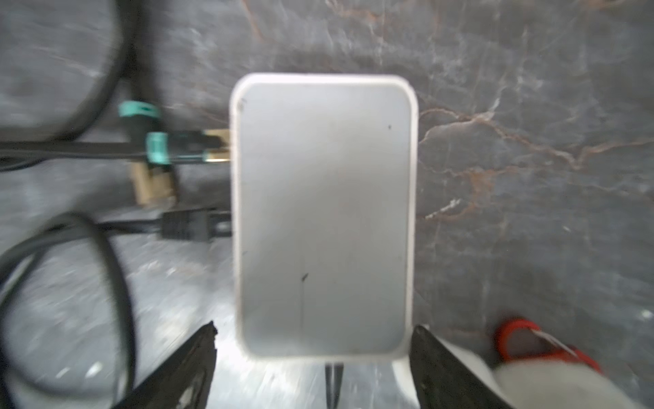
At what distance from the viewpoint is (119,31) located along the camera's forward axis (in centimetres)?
10.5

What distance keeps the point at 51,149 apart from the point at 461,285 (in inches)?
7.92

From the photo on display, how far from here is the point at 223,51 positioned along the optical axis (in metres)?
0.106

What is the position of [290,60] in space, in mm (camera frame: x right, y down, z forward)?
(-11, -63, 106)

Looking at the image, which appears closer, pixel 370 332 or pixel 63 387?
pixel 370 332

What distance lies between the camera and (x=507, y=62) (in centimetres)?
10.5

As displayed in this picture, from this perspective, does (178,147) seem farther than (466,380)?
Yes

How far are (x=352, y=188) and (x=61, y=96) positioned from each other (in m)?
0.142

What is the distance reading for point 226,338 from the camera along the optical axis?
0.378ft

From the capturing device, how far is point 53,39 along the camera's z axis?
10.6 cm

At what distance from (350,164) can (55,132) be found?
14.0cm

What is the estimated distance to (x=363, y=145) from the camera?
0.285ft

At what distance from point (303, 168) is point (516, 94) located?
107 mm

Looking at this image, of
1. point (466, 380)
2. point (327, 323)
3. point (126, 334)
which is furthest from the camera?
point (126, 334)

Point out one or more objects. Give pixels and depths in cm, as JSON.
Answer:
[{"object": "switch", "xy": [325, 212], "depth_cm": 8.8}, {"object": "teal-collared plug", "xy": [184, 147], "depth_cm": 9.2}, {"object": "black plug", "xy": [192, 225], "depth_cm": 9.9}]

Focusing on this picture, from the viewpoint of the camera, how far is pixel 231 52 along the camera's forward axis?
0.347 ft

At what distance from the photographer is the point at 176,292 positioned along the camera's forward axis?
11.4 cm

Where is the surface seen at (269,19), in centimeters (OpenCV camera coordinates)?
(-2.1, -8.0, 10.5)
